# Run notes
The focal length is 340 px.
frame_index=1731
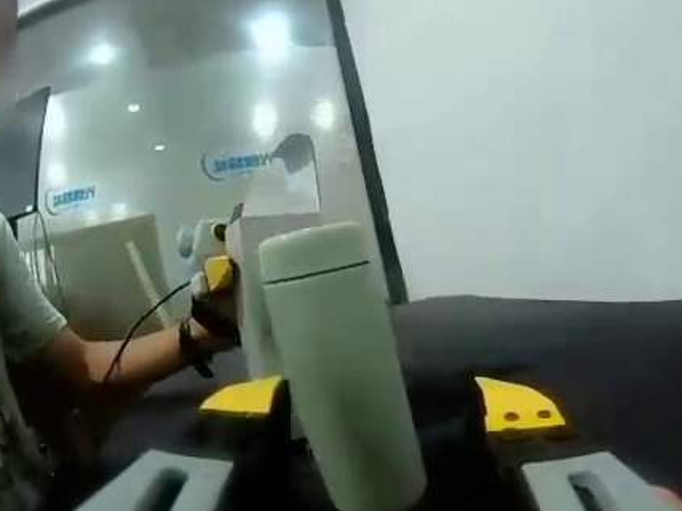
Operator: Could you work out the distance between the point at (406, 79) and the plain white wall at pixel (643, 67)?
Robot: 26.3 in
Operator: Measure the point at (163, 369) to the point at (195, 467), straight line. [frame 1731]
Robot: 16.4 in
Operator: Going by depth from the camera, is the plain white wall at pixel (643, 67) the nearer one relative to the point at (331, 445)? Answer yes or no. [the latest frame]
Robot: no
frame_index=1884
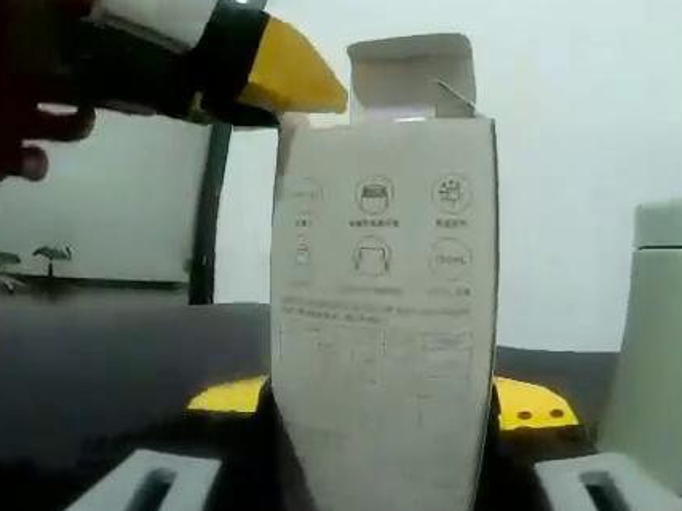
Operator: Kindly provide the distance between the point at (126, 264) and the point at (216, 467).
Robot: 33.2 in
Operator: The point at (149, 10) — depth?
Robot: 2.3 in
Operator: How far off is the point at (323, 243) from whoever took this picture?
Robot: 3.6 in
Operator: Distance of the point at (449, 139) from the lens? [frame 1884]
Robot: 3.2 in
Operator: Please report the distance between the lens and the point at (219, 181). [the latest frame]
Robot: 35.6 in
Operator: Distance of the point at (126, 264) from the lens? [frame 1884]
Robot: 28.7 in
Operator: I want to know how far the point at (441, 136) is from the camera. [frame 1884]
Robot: 3.2 in
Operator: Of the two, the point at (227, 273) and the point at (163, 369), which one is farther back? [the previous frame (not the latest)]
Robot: the point at (163, 369)
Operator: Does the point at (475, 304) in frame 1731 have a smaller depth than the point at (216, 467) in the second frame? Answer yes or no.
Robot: no
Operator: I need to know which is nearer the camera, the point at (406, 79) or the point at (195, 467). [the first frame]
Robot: the point at (195, 467)
